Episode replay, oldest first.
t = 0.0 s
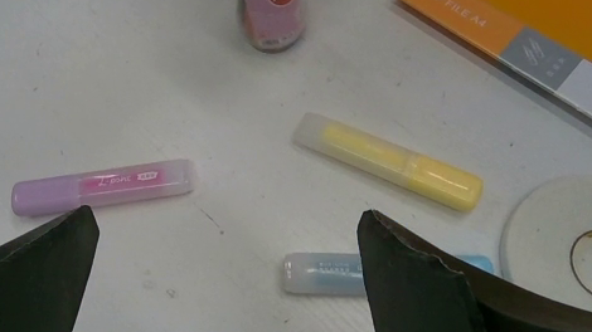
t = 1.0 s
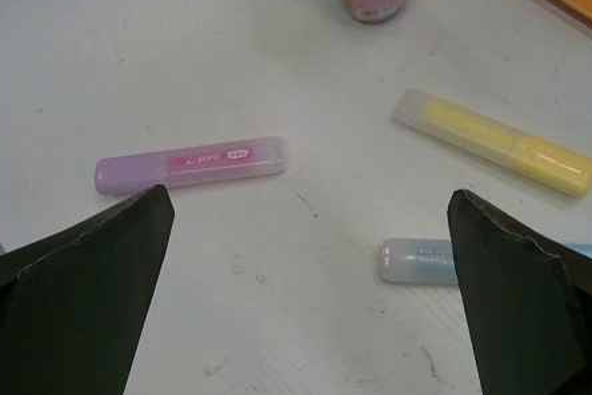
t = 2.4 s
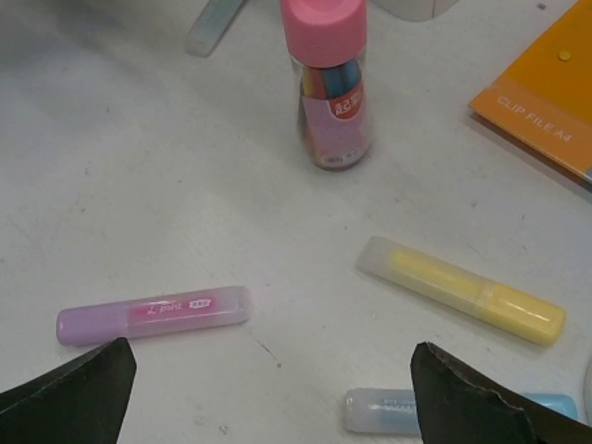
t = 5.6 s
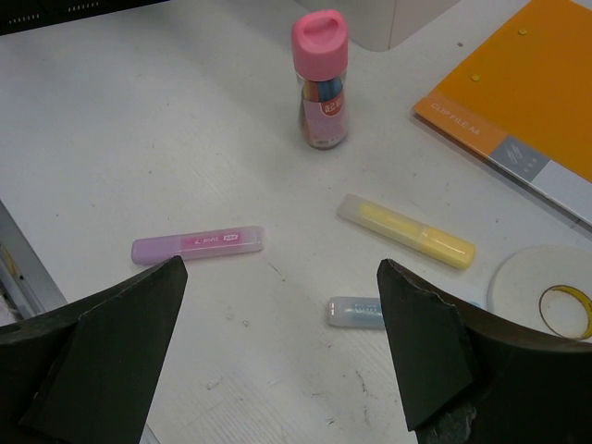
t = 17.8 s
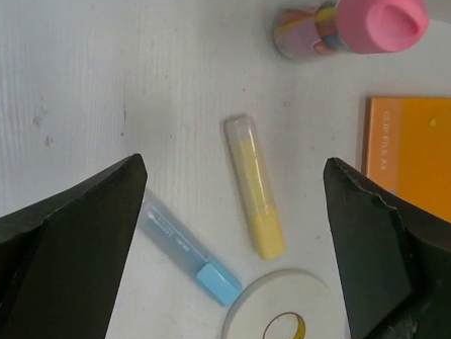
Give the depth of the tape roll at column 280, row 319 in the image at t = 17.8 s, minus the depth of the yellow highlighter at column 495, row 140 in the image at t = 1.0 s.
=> 4.5 centimetres
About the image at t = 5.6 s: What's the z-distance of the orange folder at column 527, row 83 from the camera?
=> Approx. 35.9 centimetres
